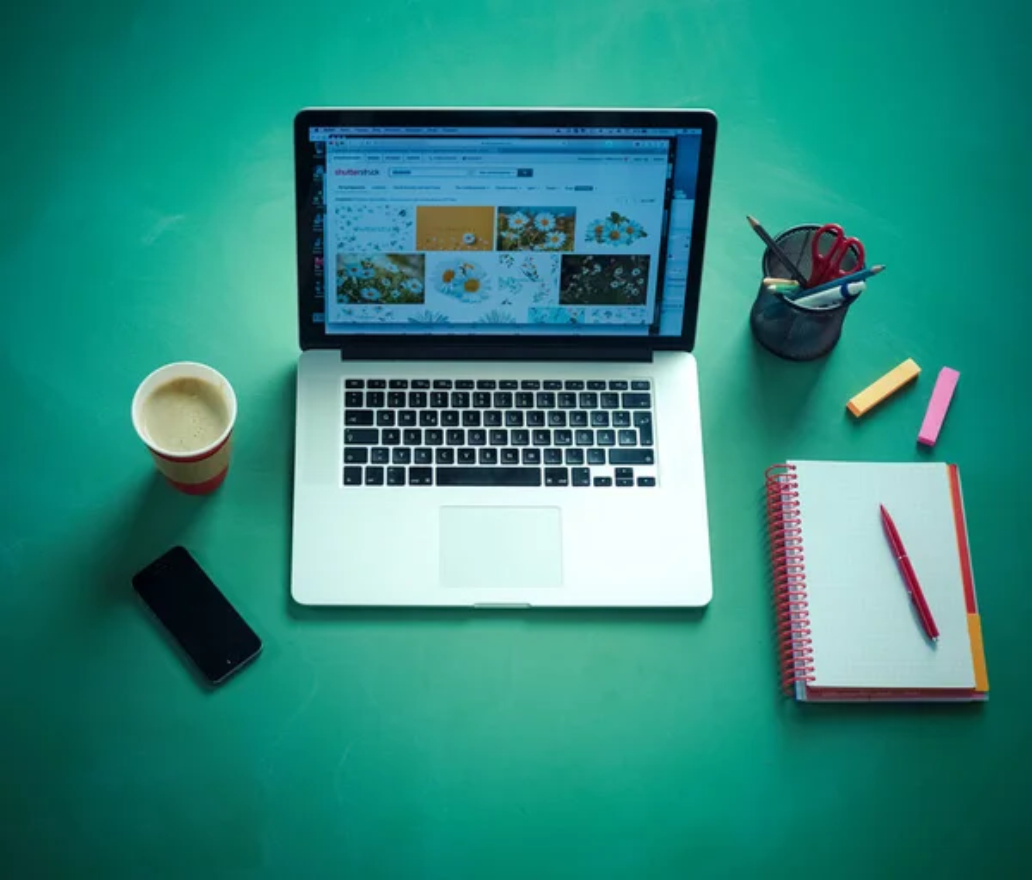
The paper coffee cup at pixel (181,435) lies at roughly 1.4m from the camera.
Between the laptop keyboard at pixel (496,433) and the black smartphone at pixel (196,614), the distance is 0.3m.
The z-distance from the camera to the spiral notebook at pixel (867,583) is 1.4m.
Along the camera's viewing axis, the laptop at pixel (501,356) is 1.5m out.
Measured in 3D, the distance from the paper coffee cup at pixel (181,435) to the spiral notebook at pixel (867,583) is 0.6m.
Between the point at (489,200) and the point at (788,397), the distance is 0.3m.
The image puts the black smartphone at pixel (196,614) at a depth of 1.4m.
The image puts the laptop keyboard at pixel (496,433) at a depth of 1.5m.
